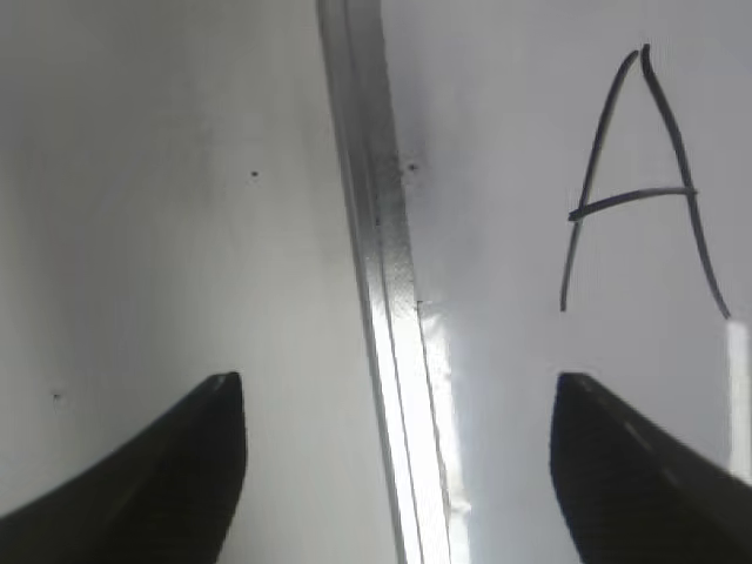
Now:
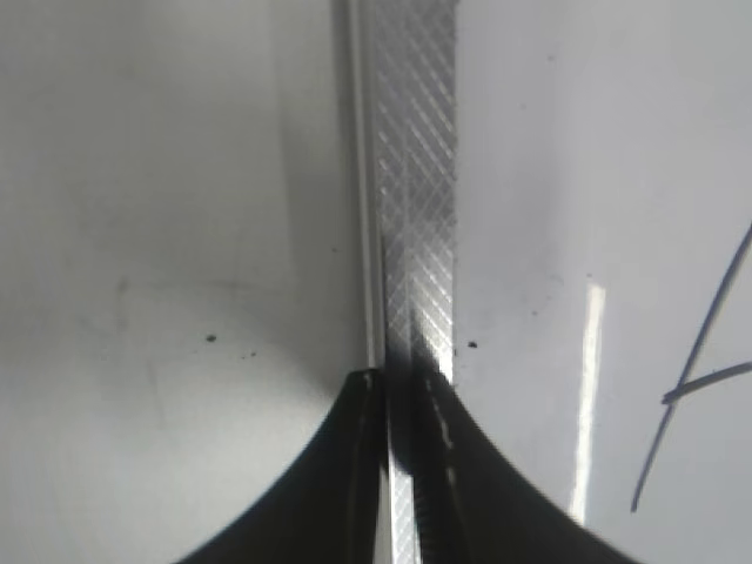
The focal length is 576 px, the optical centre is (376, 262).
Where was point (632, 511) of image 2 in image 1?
[562, 310]
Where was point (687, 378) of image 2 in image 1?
[587, 201]
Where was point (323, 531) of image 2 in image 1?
on the gripper
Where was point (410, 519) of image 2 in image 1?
[386, 291]
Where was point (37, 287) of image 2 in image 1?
[166, 137]
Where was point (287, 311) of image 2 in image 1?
[301, 153]
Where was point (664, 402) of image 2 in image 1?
[570, 219]
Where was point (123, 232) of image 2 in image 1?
[209, 103]
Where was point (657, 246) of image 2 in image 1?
[542, 102]
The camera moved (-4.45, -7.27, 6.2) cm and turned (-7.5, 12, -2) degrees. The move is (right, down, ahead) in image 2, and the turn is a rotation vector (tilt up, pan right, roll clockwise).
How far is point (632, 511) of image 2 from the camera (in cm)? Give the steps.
In image 1: (562, 310)
Lens distortion: small
With the camera's turn undone = (562, 310) rotated by (7.5, -12, 2) degrees = (435, 238)
Shift in y = 238 − 511 = -273 px
Pixels from centre = 238 − 262 = -24 px
Depth = (focal length × move down − pixels from centre × move ahead) / shift = (576 × (-7.27) − (-24) × 6.2) / (-273) = (-4187.52 − (-148.8)) / (-273) = -4038.72 / (-273) = 14.8 cm
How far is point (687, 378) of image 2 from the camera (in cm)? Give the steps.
In image 1: (587, 201)
Lens distortion: small
With the camera's turn undone = (587, 201) rotated by (7.5, -12, 2) degrees = (464, 134)
Shift in y = 134 − 378 = -244 px
Pixels from centre = 134 − 262 = -128 px
Depth = (focal length × move down − pixels from centre × move ahead) / shift = (576 × (-7.27) − (-128) × 6.2) / (-244) = (-4187.52 − (-793.6)) / (-244) = -3393.92 / (-244) = 13.9 cm
